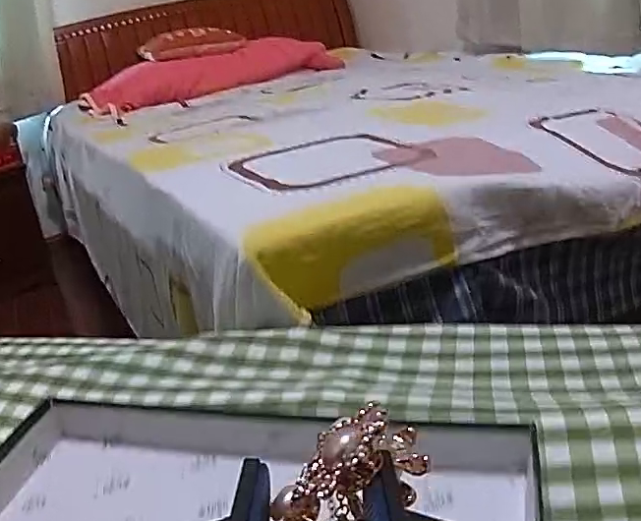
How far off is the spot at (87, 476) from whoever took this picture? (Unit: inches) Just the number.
14.3

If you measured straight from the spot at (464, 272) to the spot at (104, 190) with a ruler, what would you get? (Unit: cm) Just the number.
78.8

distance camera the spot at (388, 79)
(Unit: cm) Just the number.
165.4

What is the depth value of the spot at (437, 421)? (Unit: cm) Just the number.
32.6

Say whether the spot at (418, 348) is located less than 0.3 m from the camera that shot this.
no

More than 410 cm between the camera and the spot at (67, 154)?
no

